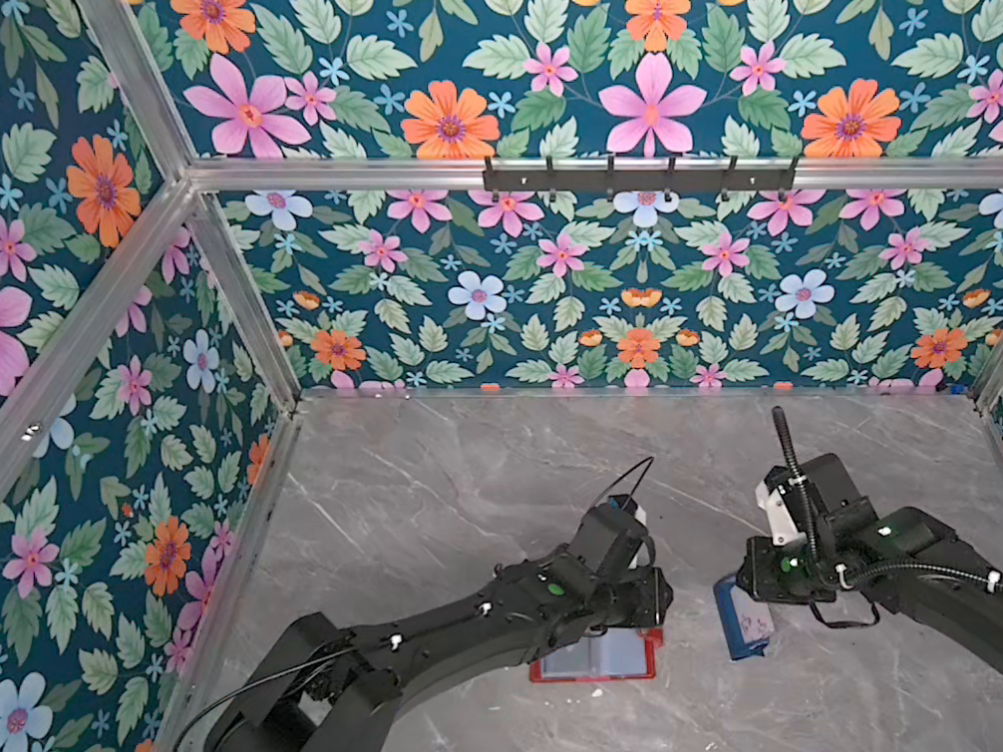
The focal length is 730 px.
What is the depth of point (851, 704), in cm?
90.5
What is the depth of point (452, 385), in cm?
126.6
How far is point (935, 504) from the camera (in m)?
1.091
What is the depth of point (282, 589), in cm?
101.1
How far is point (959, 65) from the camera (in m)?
0.855
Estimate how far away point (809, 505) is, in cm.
68.1
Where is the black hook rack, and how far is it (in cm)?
(494, 181), 93.4 cm
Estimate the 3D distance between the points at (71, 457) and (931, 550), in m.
0.866
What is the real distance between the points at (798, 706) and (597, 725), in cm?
24.8
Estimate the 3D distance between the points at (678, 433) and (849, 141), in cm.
48.5
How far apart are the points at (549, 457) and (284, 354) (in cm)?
48.2
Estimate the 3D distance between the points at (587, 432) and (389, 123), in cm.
52.4
